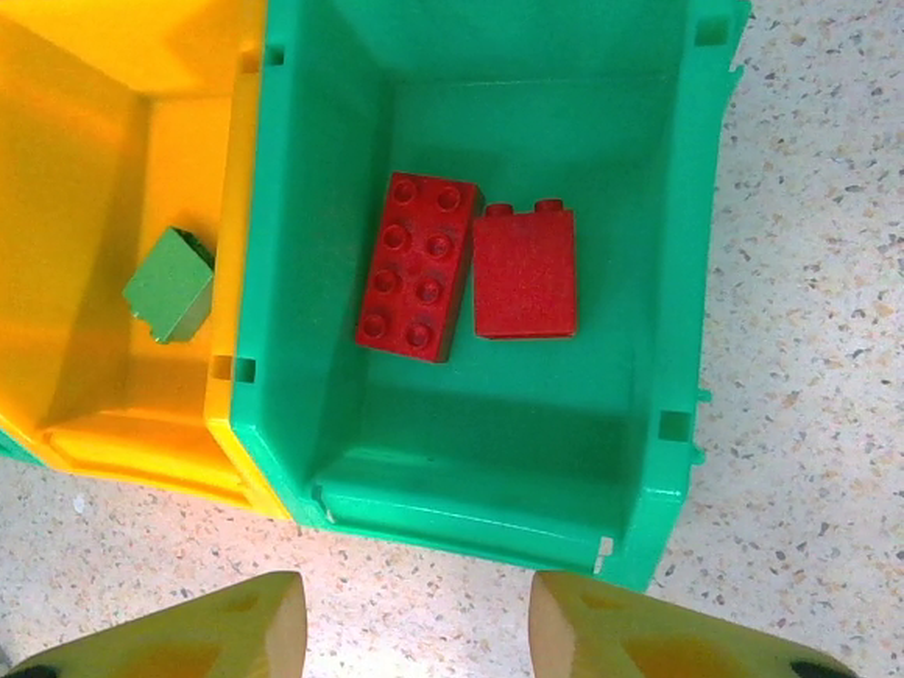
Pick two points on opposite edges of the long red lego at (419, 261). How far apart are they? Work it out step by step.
True span ≈ 6.3 cm
Endpoints: (399, 352), (439, 178)
Apparent span = sqrt((439 - 399)^2 + (352 - 178)^2) = 179 px
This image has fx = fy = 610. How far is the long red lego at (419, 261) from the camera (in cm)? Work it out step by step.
Distance = focal length * true span / apparent span = 610 * 6.3 / 179 = 21.5 cm
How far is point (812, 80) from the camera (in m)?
0.196
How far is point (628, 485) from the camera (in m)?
0.176
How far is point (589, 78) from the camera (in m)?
0.215
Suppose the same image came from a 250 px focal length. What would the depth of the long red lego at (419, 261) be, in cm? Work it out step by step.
Distance = focal length * true span / apparent span = 250 * 6.3 / 179 = 8.8 cm
